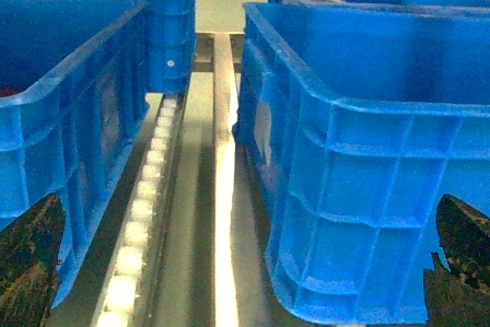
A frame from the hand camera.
The gap from the gripper tips to the box near [401, 159] is around 0.176m.
The Euclidean distance from the gripper fingertips to the roller track near [140, 224] is 0.340m.
